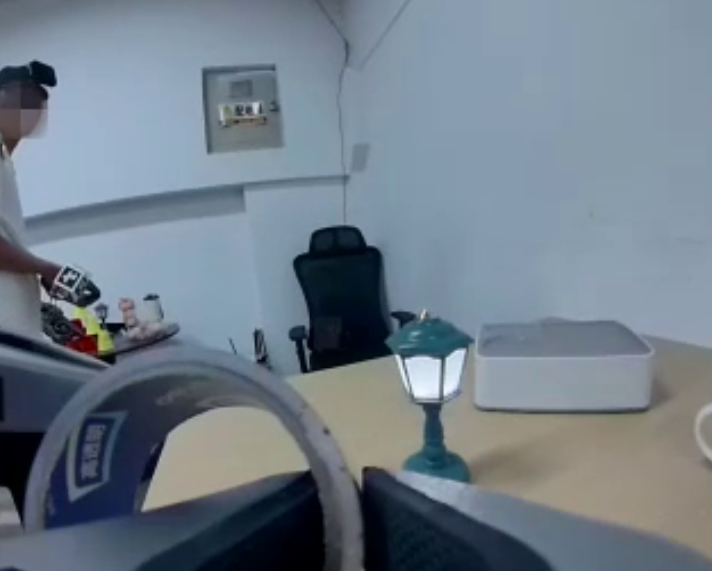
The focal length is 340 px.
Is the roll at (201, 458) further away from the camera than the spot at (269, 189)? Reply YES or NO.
NO.
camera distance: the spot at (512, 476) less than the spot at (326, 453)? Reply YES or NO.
NO.
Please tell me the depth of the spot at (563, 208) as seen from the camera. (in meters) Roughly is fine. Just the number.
0.86
